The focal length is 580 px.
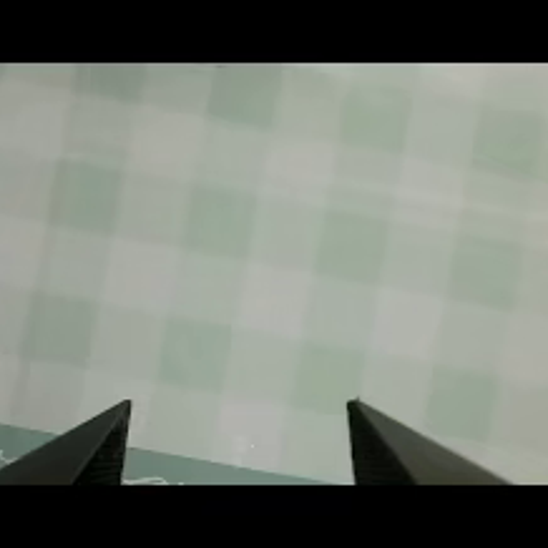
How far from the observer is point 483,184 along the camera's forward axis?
1.171 ft

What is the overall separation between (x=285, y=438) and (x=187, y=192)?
156 mm

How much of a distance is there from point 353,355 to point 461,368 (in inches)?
2.54

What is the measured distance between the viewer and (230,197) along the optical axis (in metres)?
0.342

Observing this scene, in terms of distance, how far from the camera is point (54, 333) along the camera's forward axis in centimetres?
32.7

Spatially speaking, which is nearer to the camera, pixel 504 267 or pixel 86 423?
pixel 86 423

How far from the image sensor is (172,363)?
33.2cm

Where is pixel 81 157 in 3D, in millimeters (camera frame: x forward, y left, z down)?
(337, 113, -69)

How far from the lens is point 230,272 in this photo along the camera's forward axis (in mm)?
339

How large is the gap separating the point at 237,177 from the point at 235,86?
5.4 centimetres

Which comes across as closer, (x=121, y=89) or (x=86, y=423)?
(x=86, y=423)

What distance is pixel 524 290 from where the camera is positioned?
354mm

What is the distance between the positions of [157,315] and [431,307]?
0.532 ft

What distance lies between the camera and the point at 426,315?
34.8 cm

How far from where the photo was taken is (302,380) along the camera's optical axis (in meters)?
0.338

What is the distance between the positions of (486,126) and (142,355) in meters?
0.245

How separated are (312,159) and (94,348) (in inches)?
6.70

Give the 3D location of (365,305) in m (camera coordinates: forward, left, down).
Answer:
(0.345, -0.054, 0.019)

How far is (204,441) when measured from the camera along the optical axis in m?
0.330

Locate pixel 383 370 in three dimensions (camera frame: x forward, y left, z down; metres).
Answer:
(0.343, -0.064, 0.057)
